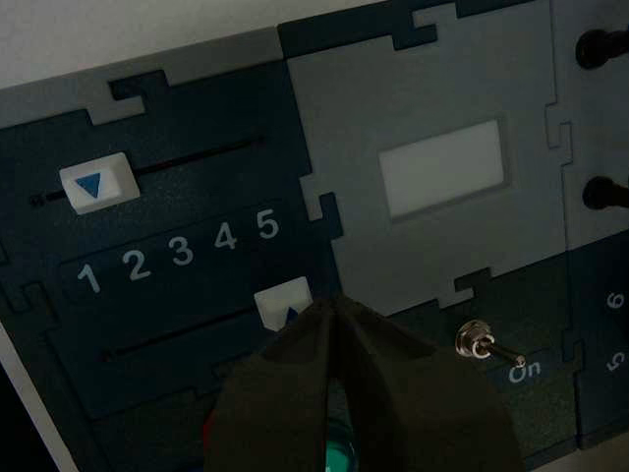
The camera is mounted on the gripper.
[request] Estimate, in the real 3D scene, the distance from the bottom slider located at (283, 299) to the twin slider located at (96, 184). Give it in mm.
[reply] approx. 67mm
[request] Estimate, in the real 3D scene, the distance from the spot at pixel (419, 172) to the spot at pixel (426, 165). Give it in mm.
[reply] approx. 4mm
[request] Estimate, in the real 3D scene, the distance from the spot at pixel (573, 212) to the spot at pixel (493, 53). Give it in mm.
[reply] approx. 75mm
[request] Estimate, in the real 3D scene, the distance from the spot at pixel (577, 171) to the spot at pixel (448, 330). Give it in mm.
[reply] approx. 83mm
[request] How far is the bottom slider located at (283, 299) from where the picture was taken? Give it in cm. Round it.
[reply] approx. 14cm
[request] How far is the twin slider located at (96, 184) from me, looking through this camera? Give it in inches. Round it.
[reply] approx. 5in
